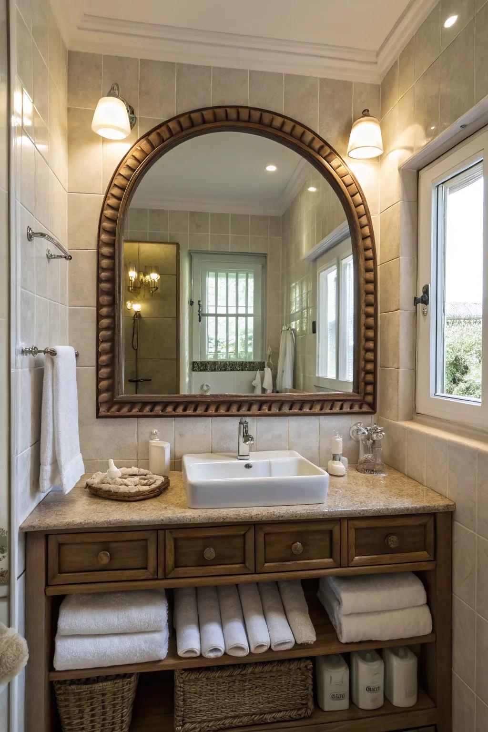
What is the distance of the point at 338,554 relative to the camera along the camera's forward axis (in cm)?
145

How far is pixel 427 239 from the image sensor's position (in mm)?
1760

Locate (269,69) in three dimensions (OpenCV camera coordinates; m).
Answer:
(0.11, -1.27, 1.89)

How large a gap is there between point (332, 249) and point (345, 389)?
0.62 metres

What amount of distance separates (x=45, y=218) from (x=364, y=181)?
4.39ft

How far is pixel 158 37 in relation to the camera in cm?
177

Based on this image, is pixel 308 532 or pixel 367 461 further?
pixel 367 461

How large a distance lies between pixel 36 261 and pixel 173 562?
1043mm

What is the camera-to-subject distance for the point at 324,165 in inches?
75.6

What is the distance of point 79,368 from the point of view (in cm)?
180

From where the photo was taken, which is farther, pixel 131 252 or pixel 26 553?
pixel 131 252

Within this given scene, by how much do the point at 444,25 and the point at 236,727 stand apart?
245 cm

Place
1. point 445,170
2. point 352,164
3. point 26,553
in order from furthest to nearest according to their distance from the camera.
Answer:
point 352,164, point 445,170, point 26,553

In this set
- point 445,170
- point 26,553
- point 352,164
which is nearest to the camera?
point 26,553

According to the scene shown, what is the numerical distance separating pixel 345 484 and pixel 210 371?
27.5 inches

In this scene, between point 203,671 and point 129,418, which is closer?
point 203,671

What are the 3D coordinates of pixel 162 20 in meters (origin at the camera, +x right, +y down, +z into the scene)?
(-0.31, -1.34, 1.71)

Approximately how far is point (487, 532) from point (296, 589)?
670 millimetres

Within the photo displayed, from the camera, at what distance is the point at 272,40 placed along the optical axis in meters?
1.81

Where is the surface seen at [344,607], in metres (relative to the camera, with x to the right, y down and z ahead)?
(0.33, 0.79, 1.45)

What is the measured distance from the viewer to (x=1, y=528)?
1.15 meters

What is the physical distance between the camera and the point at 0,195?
110 cm

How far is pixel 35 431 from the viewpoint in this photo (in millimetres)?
1439
